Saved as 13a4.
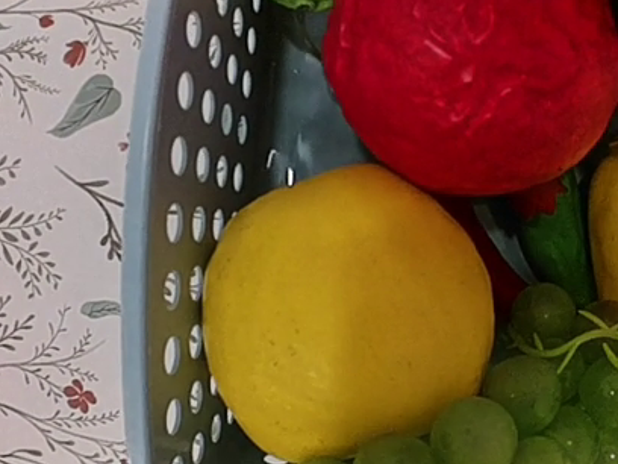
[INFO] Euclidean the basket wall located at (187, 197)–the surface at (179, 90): 1 inch
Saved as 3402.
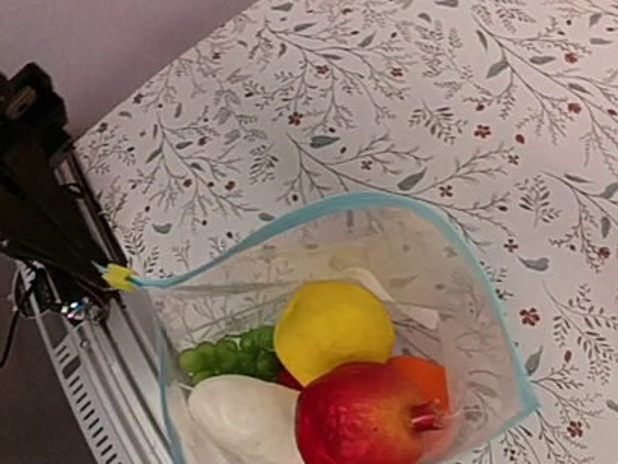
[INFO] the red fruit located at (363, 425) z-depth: 9 inches
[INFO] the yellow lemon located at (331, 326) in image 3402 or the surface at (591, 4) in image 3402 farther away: the surface at (591, 4) in image 3402
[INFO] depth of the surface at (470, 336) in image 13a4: 4 inches
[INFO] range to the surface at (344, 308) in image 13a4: 4 inches
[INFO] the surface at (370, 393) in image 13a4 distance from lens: 4 inches
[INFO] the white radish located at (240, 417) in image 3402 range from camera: 12 inches
